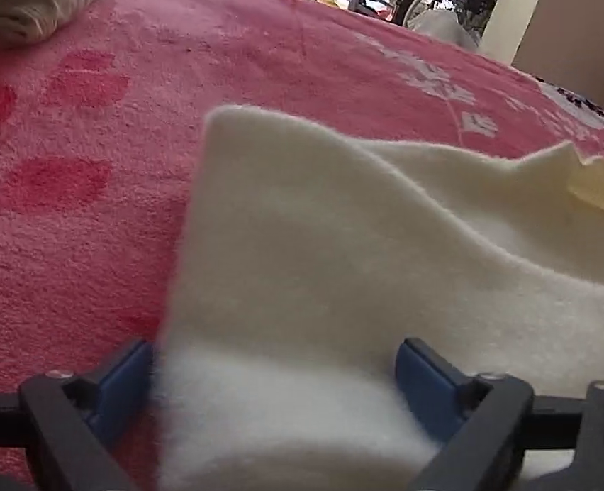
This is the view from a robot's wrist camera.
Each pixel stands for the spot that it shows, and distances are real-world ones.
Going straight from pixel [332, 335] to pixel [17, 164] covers 15cm.
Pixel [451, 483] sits 7cm from the camera.
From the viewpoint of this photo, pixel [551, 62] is 147cm away.
